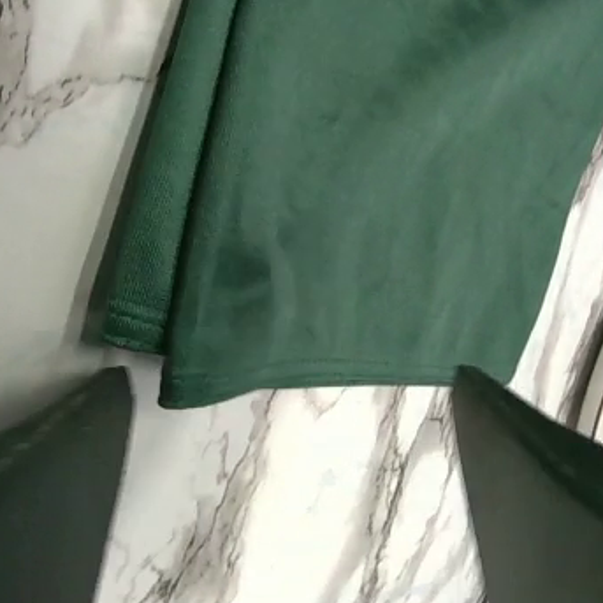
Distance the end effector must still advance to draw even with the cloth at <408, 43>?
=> About 0.102 m.
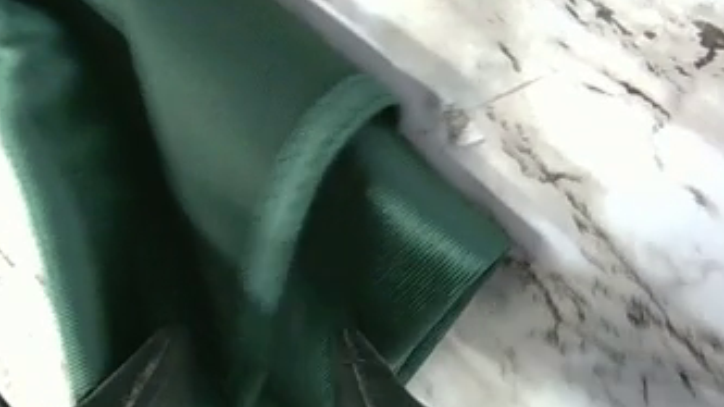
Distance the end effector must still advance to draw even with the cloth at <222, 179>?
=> About 0.021 m.
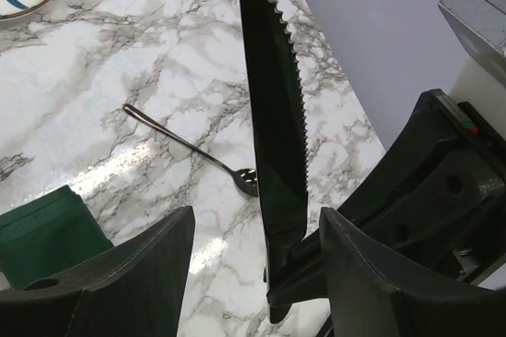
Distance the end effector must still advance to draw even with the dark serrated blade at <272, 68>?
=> About 0.029 m.
